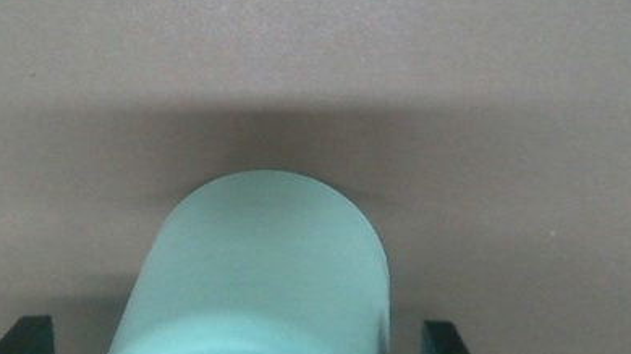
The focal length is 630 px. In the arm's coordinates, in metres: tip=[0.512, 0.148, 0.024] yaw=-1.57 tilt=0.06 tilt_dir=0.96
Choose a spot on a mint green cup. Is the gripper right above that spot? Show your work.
Mint green cup: at (251, 349)
Going straight down, the gripper lands at: (244, 336)
Error right in the picture ≈ 0.007 m
Error up in the picture ≈ 0.021 m, after correcting for the viewing angle (in raw pixels, the point is below the landing spot)
Picture right, in the arm's axes = (cos(yaw), sin(yaw)) = (cos(-1.57), sin(-1.57)) = (0.001, -1.000)
Picture up, in the arm's axes = (-sin(yaw), cos(yaw)) = (1.000, 0.001)
Move = error right × picture right + error up × picture up = 0.007 × (0.001, -1.000) + 0.021 × (1.000, 0.001) = (0.021, -0.007) m
Goal = tip + move = (0.512, 0.148) + (0.021, -0.007) = (0.533, 0.141) m
Length of the move = √(0.021² + (-0.007)²) = 0.022 m
Lined up (within 0.02 m)? 0.022 ≥ 0.02, so no
